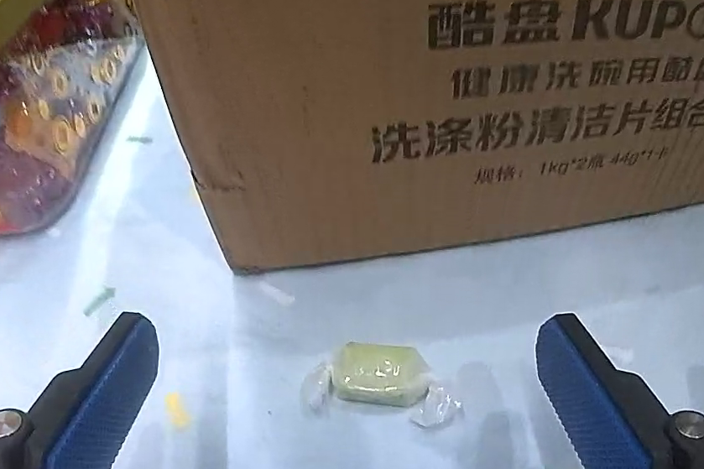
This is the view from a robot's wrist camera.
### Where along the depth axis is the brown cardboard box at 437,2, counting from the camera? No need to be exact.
11 cm

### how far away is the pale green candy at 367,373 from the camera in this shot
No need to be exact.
14 cm

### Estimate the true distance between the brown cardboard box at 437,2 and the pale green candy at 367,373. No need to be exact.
10 cm

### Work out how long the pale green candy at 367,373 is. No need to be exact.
3 cm

